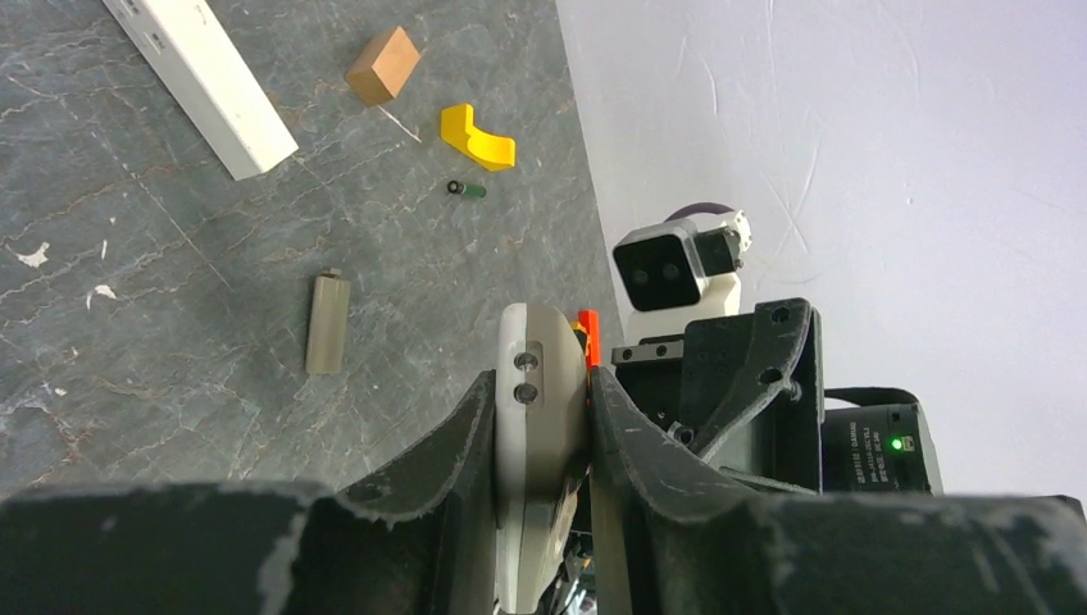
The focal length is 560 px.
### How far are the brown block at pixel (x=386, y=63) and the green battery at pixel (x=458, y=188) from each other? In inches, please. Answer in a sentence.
The segment joining the brown block at pixel (x=386, y=63) and the green battery at pixel (x=458, y=188) has a length of 4.6 in.

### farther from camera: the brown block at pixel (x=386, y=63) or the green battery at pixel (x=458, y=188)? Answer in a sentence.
Measured from the camera, the farther of the brown block at pixel (x=386, y=63) and the green battery at pixel (x=458, y=188) is the green battery.

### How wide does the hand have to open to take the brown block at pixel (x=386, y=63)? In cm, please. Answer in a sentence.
A gripper closing on the brown block at pixel (x=386, y=63) needs an opening of about 3.2 cm.

